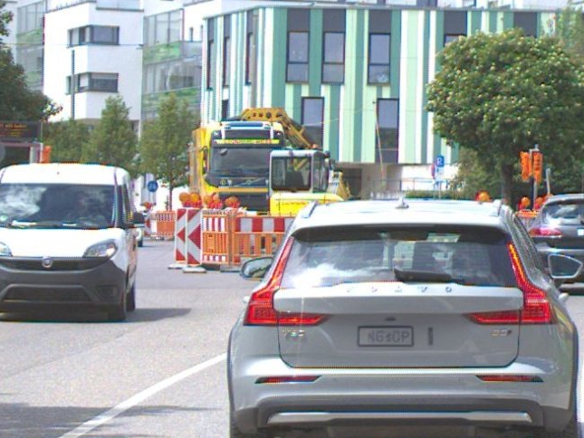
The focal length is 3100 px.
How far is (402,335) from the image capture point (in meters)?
15.5

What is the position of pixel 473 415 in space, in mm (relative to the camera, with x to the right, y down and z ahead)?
(903, 968, 15349)

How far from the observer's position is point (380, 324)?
15.4 metres

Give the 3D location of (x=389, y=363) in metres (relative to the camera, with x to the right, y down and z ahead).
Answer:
(0.49, 0.71, 15.42)

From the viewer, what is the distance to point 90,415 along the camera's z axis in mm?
21083

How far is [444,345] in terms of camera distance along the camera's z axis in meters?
15.4

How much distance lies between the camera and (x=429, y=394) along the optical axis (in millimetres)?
15348

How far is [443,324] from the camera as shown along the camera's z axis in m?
15.4

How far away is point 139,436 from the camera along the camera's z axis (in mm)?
19347

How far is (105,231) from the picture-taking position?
119 feet

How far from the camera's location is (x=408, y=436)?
15484mm

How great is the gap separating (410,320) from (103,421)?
536 cm

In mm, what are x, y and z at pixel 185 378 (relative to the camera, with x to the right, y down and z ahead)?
(-871, 1289, 25245)
